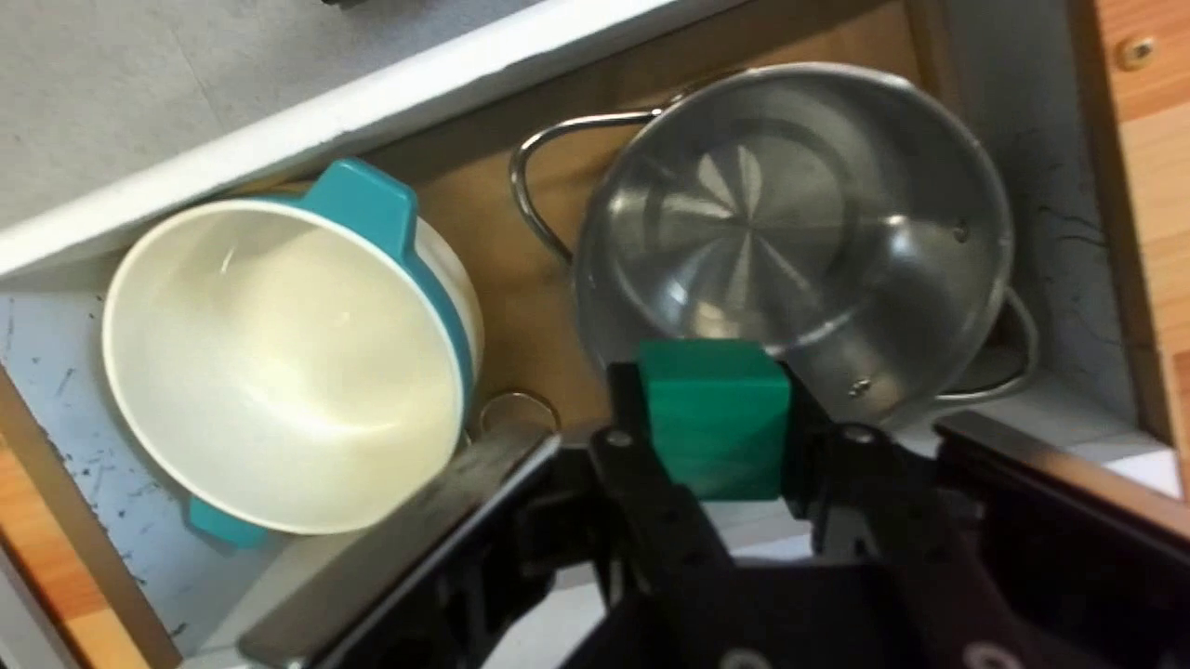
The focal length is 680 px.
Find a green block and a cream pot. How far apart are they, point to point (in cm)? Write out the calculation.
Green block: pixel (720, 428), depth: about 14.3 cm
Cream pot: pixel (279, 372), depth: about 29.7 cm
Offset in the image plane: about 16.4 cm
Depth offset = 29.7 - 14.3 = 15.4 cm
Straight-line distance = sqrt(offset in the image plane^2 + depth offset^2) = sqrt(16.4^2 + 15.4^2) = 22.5 cm
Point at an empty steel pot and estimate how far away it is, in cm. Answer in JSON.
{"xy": [780, 213], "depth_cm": 23.3}
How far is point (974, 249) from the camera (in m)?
0.20
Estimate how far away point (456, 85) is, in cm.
18.3
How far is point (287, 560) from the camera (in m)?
0.30
